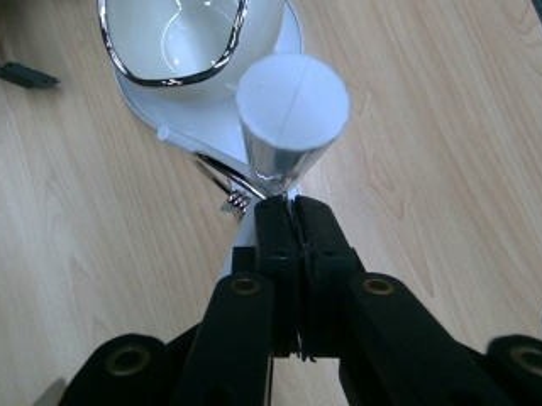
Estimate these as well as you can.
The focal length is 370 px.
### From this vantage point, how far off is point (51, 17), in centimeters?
32.8cm.

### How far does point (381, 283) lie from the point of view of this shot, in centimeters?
7.4cm.

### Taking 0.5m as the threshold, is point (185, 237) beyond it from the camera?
No.

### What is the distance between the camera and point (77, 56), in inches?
12.8in.

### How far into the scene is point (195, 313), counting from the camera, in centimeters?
31.0cm.

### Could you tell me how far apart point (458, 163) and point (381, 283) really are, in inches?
11.6in.

